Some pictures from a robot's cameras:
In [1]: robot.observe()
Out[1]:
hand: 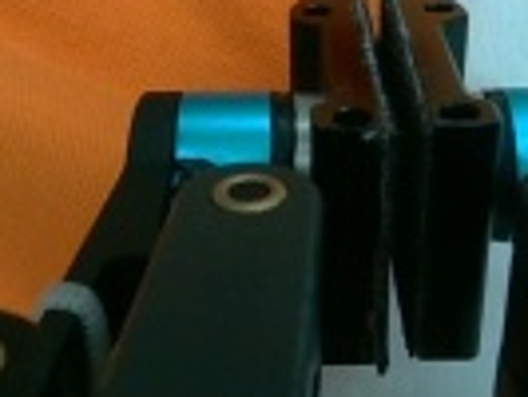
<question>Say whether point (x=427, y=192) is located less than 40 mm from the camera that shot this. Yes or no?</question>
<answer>No</answer>
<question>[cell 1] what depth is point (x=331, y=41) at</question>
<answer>Roughly 102 mm from the viewpoint.</answer>
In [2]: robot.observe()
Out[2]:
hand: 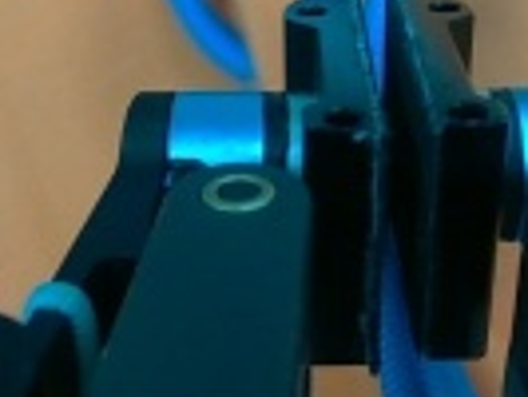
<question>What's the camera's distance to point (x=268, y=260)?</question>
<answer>The depth is 68 mm.</answer>
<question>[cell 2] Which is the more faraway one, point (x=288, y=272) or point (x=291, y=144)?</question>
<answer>Point (x=291, y=144) is further.</answer>
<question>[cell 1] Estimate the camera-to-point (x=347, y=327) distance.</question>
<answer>The camera is 94 mm from point (x=347, y=327).</answer>
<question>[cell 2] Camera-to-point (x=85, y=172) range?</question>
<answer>Looks like 192 mm.</answer>
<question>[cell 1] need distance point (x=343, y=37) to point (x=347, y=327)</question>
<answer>I get 34 mm.</answer>
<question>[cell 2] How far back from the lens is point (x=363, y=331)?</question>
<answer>About 93 mm.</answer>
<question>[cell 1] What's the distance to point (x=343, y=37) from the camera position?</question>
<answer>I'd say 102 mm.</answer>
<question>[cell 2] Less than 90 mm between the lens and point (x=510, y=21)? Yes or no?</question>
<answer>No</answer>
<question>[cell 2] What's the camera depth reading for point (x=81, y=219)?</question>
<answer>Around 186 mm.</answer>
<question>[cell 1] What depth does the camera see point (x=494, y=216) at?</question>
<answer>Around 88 mm.</answer>
